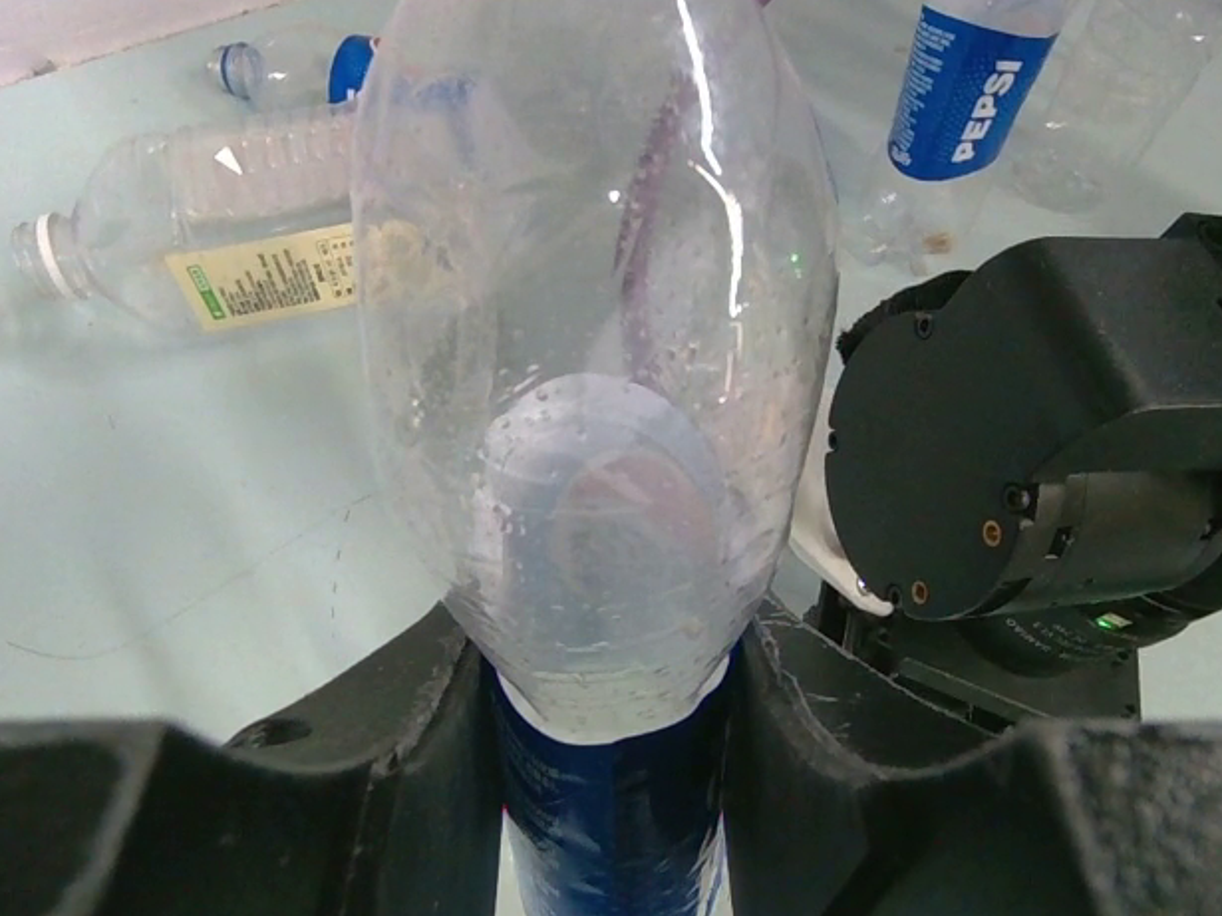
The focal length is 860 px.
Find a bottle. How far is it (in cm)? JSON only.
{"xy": [988, 30], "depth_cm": 35.6}
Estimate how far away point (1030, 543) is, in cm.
13.3
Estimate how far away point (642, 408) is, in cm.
7.6
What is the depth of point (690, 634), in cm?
8.4
